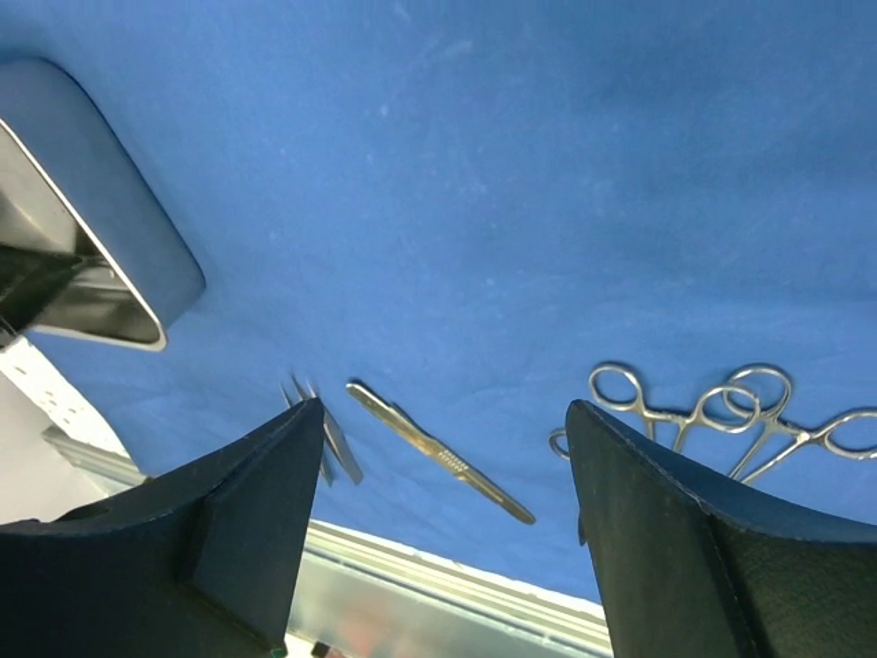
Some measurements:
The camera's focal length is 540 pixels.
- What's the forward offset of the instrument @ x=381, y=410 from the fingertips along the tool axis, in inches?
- Close to 3.7 in.
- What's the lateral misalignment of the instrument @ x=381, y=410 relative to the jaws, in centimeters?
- 4.0 cm left to line up with the instrument @ x=381, y=410.
